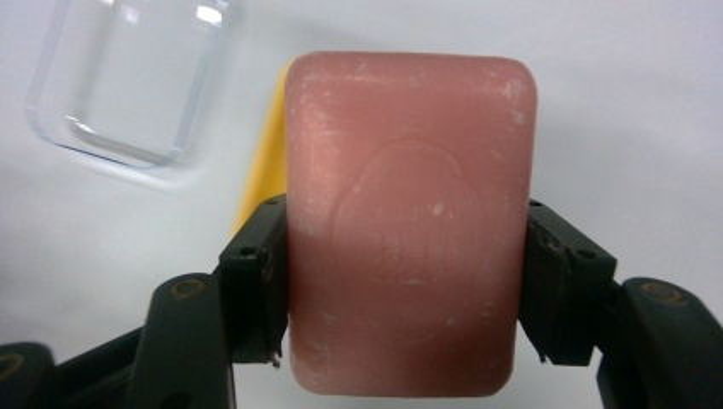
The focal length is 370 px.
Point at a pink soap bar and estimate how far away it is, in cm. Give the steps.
Location: (410, 123)
Endpoints: (289, 221), (524, 228)
Apparent span = √((524 − 289)² + (228 − 221)²) = 235 px
True span ≈ 4.6 cm
Distance from the camera = focal length × true span / apparent span = 370 × 4.6 / 235 = 7.2 cm
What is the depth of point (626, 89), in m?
0.235
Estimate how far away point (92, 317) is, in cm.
24.3
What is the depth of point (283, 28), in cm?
24.3
